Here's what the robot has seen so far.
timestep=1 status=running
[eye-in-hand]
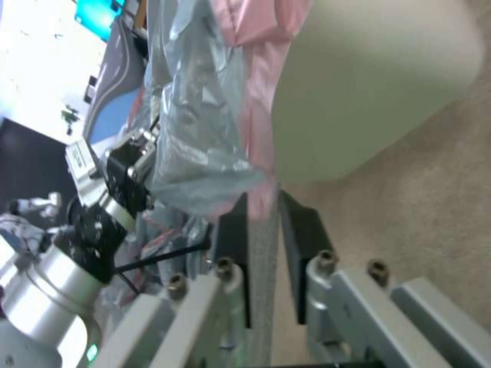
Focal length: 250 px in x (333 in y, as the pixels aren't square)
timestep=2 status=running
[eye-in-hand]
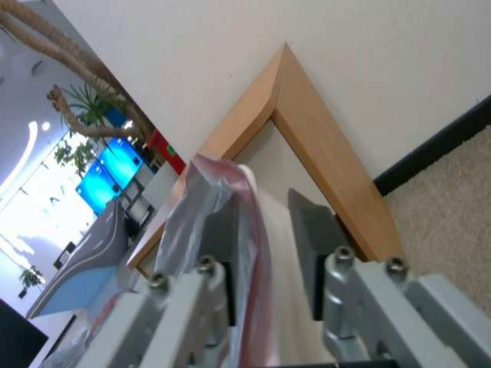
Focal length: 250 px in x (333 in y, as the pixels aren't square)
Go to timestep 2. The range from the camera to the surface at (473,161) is 0.589 m.
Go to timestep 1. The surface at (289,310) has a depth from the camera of 0.544 m.
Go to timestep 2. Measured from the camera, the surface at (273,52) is 0.633 m away.
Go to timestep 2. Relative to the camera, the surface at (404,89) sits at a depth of 0.611 m.
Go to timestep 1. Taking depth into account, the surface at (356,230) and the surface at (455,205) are 0.153 m apart.
